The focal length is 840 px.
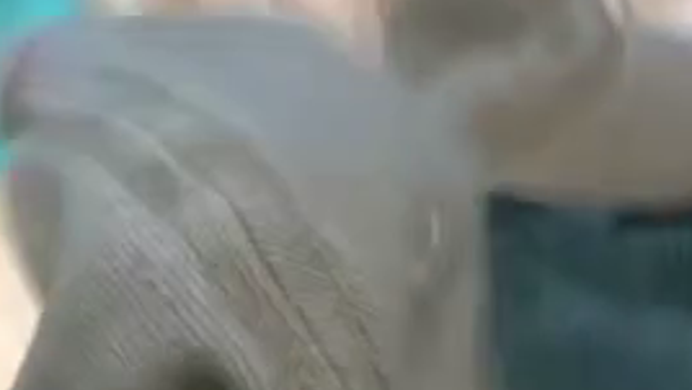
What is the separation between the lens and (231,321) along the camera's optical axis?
7.6cm

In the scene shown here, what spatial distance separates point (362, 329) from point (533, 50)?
1.163ft

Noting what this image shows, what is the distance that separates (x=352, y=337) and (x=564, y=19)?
1.244 ft

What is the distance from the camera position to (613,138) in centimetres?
41.9

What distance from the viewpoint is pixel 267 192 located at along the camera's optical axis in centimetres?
8.1

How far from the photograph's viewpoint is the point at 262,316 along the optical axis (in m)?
0.077

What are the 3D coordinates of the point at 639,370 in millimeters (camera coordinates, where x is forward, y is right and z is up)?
(366, 122, -75)

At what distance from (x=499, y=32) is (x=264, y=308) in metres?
0.402

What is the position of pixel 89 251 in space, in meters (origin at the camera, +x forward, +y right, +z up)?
(0.081, -0.026, -0.006)

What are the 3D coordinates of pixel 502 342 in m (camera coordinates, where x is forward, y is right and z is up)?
(0.390, 0.070, -0.068)

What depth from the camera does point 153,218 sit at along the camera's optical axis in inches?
3.11

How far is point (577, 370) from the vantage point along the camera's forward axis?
1.215 ft

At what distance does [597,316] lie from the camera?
1.251 ft

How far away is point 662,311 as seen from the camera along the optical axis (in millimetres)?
381

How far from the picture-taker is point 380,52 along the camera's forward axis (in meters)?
0.520

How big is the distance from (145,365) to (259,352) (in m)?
0.012
